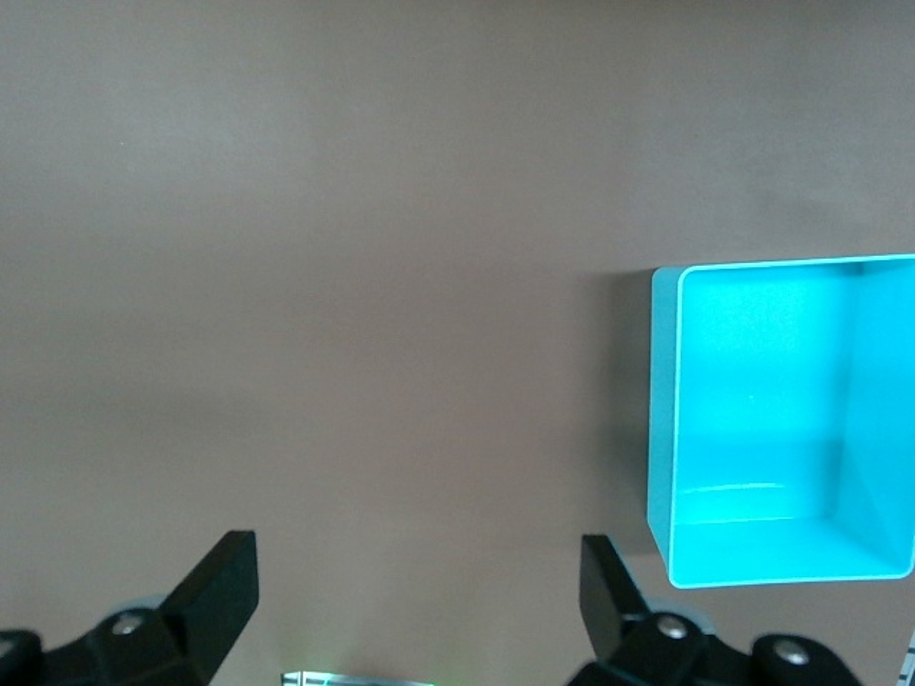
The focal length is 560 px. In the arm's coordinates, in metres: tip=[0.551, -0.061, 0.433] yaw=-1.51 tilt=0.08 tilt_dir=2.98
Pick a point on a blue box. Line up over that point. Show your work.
Blue box: at (664, 429)
Spot straight below the gripper: (453, 322)
Gap right in the picture ≈ 0.212 m
Gap up in the picture ≈ -0.102 m
Picture right, in the arm's axes = (cos(yaw), sin(yaw)) = (cos(-1.51), sin(-1.51)) = (0.061, -0.998)
Picture up, in the arm's axes = (-sin(yaw), cos(yaw)) = (0.998, 0.061)
Move = gap right × picture right + gap up × picture up = 0.212 × (0.061, -0.998) + (-0.102) × (0.998, 0.061) = (-0.089, -0.218) m
Goal = tip + move = (0.551, -0.061) + (-0.089, -0.218) = (0.462, -0.279) m
Length of the move = √((-0.089)² + (-0.218)²) = 0.235 m
Lined up already (within 0.02 m)? 0.235 ≥ 0.02, so no
